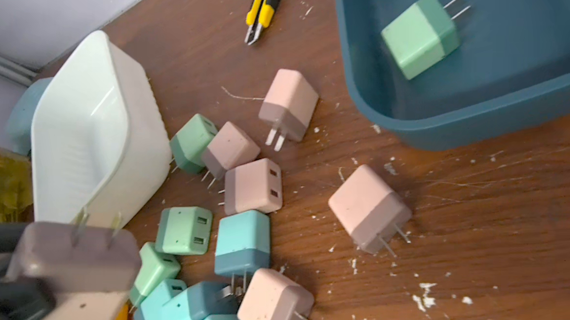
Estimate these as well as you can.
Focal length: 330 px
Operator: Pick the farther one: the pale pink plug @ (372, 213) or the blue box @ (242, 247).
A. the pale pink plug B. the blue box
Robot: B. the blue box
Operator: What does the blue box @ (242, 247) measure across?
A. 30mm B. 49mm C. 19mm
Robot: B. 49mm
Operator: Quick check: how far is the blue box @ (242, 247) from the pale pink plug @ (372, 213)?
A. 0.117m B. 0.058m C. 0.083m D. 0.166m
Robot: A. 0.117m
